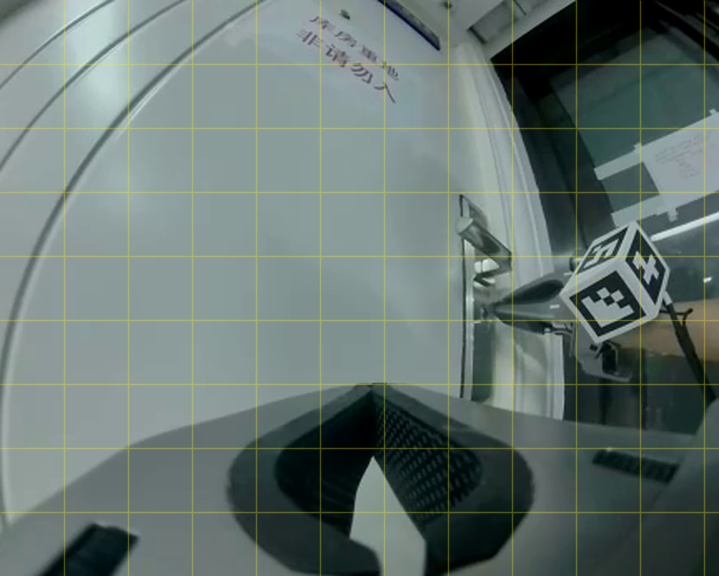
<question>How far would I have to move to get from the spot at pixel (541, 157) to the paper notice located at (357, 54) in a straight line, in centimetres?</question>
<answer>~73.0 cm</answer>
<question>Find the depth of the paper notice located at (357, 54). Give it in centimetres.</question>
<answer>About 32.5 cm from the camera.</answer>
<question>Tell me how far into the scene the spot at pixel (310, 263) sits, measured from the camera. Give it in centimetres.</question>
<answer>The camera is 22.2 cm from the spot at pixel (310, 263).</answer>
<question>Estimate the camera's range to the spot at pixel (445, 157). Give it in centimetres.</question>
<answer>Depth: 39.8 cm.</answer>
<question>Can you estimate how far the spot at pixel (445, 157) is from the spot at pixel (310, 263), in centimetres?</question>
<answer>My estimate is 33.8 cm.</answer>
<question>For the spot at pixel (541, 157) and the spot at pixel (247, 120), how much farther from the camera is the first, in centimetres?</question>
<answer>It's 46.8 cm farther away.</answer>
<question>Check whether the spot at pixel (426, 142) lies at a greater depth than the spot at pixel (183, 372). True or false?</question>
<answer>True</answer>
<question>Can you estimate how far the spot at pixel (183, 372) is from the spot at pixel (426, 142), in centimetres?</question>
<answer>It comes to 44.5 cm.</answer>
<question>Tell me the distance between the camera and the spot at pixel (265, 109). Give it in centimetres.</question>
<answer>The camera is 22.0 cm from the spot at pixel (265, 109).</answer>
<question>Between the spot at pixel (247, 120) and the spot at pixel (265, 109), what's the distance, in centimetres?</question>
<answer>~2.9 cm</answer>
